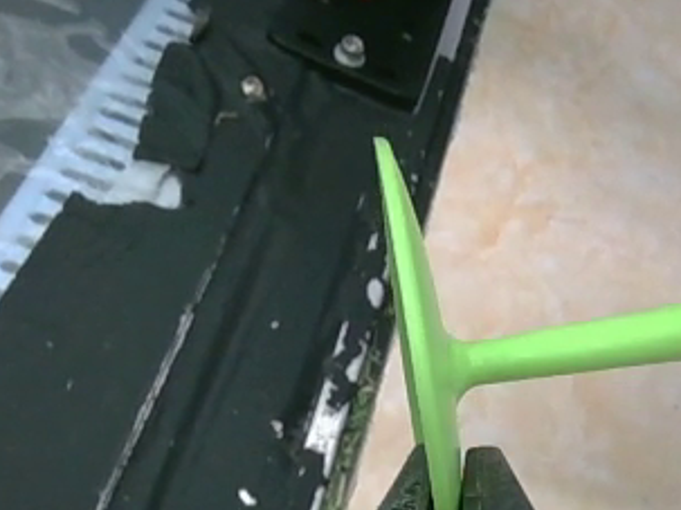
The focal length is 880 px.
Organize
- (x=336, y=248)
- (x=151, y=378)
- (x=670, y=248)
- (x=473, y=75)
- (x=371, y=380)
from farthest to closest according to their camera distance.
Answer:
(x=473, y=75) > (x=670, y=248) > (x=336, y=248) > (x=371, y=380) > (x=151, y=378)

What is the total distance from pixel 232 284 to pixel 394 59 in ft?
0.469

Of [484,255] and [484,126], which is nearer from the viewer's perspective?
[484,255]

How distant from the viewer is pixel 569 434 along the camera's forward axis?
0.317m

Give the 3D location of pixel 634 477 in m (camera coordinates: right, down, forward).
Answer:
(0.110, 0.083, 0.312)

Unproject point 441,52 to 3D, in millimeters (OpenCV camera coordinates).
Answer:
(49, -96, 427)

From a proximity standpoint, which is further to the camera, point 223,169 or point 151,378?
point 223,169

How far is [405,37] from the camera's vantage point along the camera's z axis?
1.366ft

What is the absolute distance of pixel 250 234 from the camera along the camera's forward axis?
13.03 inches

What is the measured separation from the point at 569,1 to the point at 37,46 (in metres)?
0.277

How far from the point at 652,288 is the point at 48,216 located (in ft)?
0.792

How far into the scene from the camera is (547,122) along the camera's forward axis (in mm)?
420

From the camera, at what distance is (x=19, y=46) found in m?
0.352

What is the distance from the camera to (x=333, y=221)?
0.347 meters

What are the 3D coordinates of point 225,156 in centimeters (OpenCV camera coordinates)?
(-4.2, -3.6, 34.8)

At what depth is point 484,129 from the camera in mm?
405

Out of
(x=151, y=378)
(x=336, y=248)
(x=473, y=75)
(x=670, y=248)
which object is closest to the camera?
(x=151, y=378)

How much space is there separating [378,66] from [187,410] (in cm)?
18.4

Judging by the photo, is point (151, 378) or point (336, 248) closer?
point (151, 378)

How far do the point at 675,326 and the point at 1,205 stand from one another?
24.0 cm

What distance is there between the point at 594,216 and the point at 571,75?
94 millimetres

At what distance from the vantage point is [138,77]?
36.0 centimetres

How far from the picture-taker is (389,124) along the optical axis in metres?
0.387
